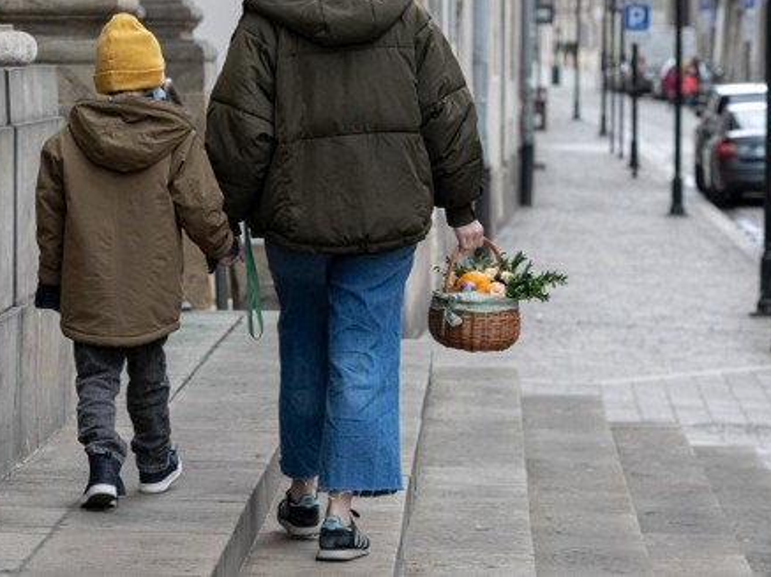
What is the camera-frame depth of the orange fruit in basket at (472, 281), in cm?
741.8
